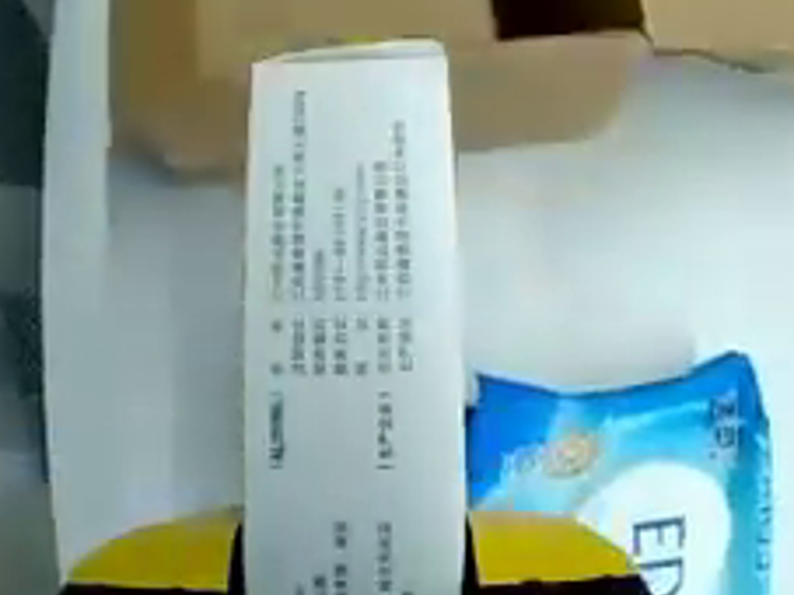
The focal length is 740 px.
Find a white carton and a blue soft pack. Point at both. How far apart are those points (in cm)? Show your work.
White carton: at (358, 509), depth ≈ 8.5 cm
Blue soft pack: at (662, 467), depth ≈ 20.7 cm
Gap in the image plane ≈ 10.9 cm
Depth gap = 20.7 − 8.5 = 12.2 cm
Total distance = √(gap in the image plane² + depth gap²) = √(10.9² + 12.2²) = 16.4 cm
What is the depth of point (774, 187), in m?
0.26
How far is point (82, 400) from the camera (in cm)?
26.8
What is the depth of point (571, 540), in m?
0.09
